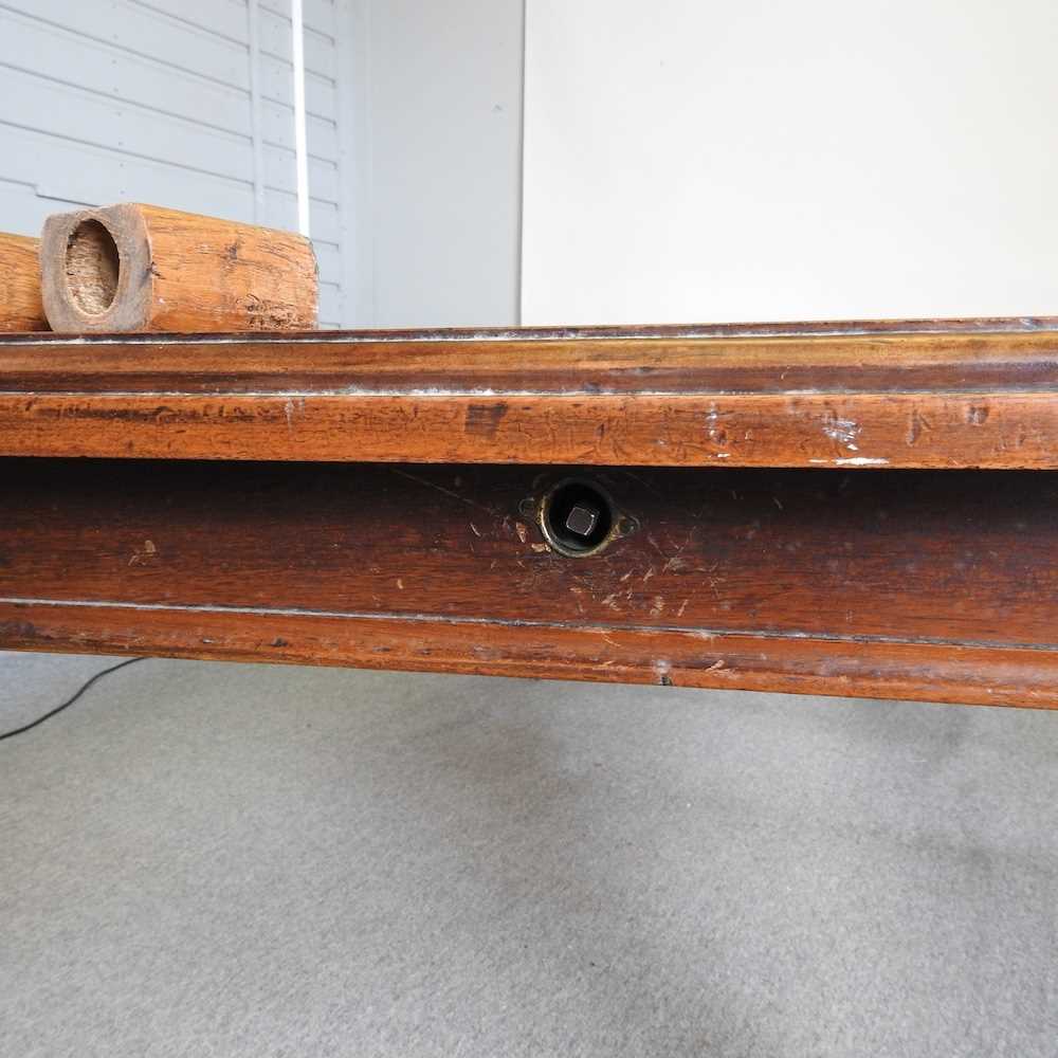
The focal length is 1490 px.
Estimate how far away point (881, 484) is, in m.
0.799
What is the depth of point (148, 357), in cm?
81.0
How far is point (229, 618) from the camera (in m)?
0.868
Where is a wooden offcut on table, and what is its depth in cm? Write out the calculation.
Position in the image: (174, 273)
Edges: (42, 265), (317, 284)
Apparent size = sqrt((317 - 42)^2 + (284 - 265)^2) = 276 px
Real size: about 18.0 cm
Distance from the camera = focal length * real size / apparent size = 1490 * 18.0 / 276 = 97.2 cm
